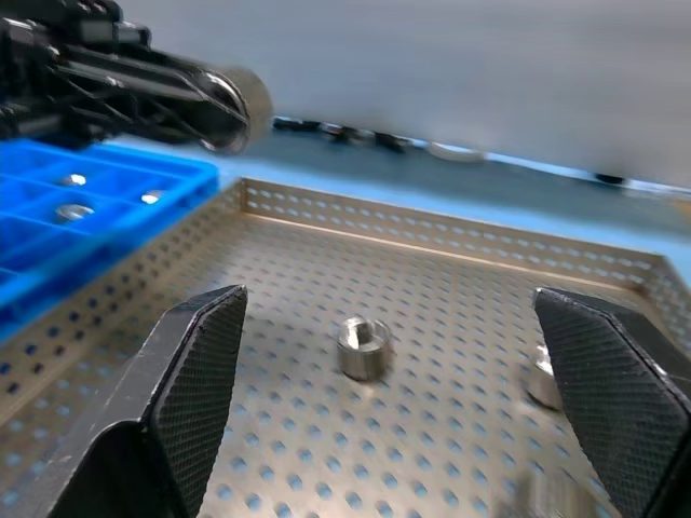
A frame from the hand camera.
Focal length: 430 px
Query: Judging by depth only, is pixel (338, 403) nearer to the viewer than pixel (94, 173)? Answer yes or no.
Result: yes
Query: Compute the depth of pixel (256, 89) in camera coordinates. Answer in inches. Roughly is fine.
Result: 7 inches
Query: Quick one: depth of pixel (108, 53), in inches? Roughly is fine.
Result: 7 inches
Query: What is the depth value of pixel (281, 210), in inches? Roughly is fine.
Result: 17 inches
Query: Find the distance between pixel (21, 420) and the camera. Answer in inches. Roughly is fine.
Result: 8 inches
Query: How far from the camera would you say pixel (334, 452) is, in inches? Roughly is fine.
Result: 8 inches
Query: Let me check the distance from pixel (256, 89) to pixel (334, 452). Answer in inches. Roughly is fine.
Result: 7 inches
